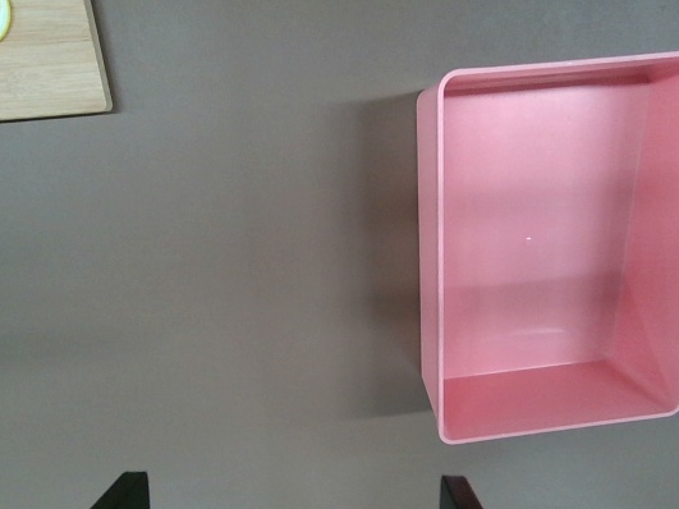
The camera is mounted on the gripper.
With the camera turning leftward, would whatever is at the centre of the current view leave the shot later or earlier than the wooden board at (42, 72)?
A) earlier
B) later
A

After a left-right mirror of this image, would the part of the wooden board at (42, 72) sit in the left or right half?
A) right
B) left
A

